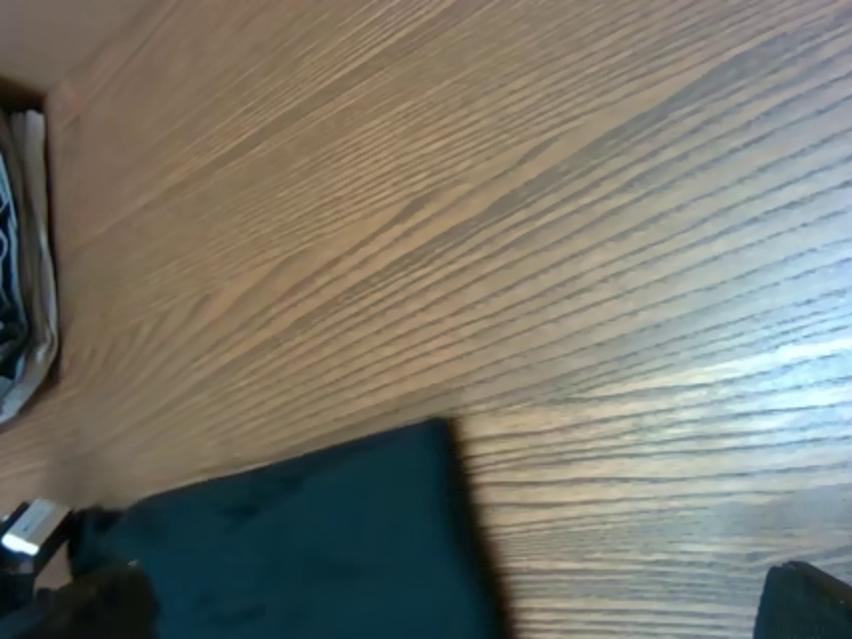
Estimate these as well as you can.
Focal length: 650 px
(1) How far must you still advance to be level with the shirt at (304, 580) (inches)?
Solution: About 7.8 inches along the axis.
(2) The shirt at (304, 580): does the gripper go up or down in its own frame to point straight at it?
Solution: The gripper should go down.
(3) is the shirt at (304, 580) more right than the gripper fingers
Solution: no
